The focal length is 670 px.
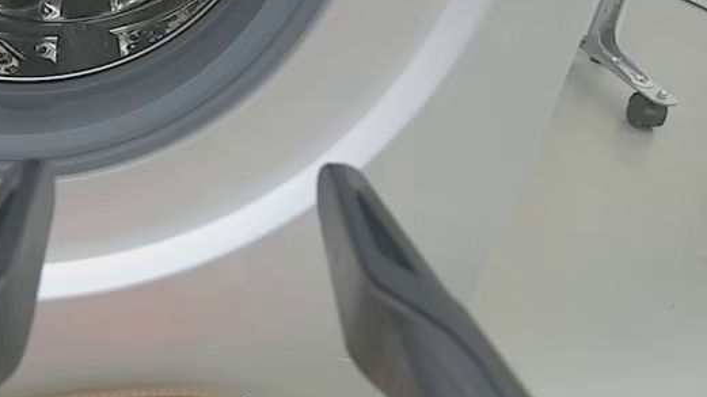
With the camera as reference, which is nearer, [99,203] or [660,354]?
[99,203]

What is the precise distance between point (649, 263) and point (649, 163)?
20.7 centimetres

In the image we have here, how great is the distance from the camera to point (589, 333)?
2.380 feet

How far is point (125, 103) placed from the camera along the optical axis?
0.31m

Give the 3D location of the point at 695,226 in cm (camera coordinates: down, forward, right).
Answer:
(2.8, 90.3, 39.6)

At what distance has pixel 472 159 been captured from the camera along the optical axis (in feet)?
1.23

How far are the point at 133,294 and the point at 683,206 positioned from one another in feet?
2.52

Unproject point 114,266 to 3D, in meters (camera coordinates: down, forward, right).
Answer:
(0.040, 0.355, -0.129)

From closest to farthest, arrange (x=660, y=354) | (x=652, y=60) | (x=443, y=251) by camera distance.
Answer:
(x=443, y=251)
(x=660, y=354)
(x=652, y=60)

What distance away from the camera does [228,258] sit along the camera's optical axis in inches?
14.36

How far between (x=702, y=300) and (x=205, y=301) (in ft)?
2.00

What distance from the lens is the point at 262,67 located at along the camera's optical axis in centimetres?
30.8

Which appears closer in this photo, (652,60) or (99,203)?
(99,203)

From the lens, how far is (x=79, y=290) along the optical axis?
1.146ft

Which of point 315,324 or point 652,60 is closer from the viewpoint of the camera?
point 315,324

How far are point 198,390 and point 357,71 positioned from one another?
0.793 ft

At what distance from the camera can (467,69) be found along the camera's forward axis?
32.9cm

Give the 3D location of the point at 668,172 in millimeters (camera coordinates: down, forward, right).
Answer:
(-39, 982, 405)

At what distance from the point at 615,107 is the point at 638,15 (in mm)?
379

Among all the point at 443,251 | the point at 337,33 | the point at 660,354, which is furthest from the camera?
the point at 660,354

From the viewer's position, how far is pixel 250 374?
0.45 meters

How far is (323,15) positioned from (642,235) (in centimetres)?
66.8

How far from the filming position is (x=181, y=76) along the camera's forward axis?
30.7 cm
